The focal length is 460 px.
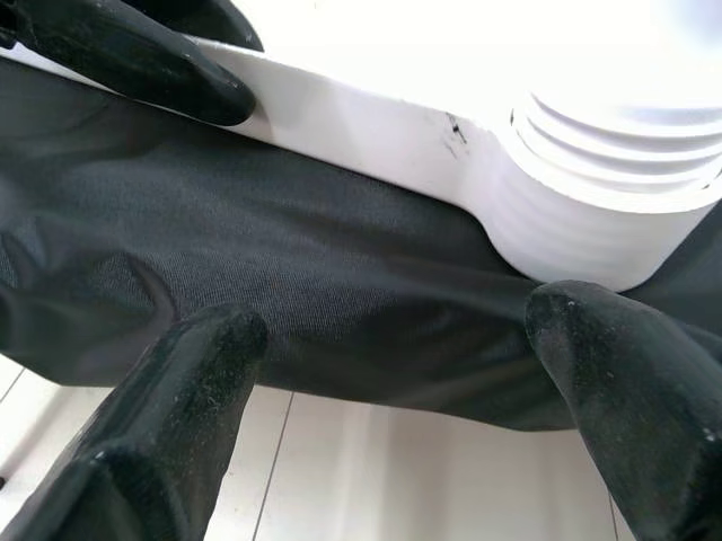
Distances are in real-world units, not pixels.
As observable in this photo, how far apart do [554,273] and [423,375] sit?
0.049 meters

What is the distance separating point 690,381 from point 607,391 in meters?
0.015

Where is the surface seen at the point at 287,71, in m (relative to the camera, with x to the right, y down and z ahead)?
(-0.023, -0.059, 0.140)

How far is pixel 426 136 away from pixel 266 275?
63 mm

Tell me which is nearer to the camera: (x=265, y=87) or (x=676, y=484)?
(x=676, y=484)

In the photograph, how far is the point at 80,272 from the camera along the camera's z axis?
0.151 m

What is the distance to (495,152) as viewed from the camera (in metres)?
0.119

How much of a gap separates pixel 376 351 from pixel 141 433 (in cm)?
8.4

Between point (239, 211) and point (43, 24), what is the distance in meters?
0.073

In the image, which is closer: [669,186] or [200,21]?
[669,186]

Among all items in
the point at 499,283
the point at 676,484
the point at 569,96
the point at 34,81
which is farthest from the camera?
the point at 34,81

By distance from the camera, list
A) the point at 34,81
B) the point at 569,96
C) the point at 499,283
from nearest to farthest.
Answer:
the point at 569,96 → the point at 499,283 → the point at 34,81

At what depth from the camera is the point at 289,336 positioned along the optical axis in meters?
0.135

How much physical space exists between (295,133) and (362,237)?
0.047 meters

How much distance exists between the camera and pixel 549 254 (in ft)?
0.412

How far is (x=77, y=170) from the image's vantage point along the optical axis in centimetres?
16.9

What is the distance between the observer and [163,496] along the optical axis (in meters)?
0.061

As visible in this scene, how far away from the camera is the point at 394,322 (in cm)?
13.4

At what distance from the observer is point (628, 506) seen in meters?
0.071

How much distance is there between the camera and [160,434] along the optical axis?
0.060 meters

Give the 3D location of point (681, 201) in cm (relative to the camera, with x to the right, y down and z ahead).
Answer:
(7.2, -1.4, 10.2)

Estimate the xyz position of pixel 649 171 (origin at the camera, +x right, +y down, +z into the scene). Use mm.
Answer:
(63, -20, 100)

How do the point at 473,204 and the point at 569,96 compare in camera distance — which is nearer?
the point at 569,96
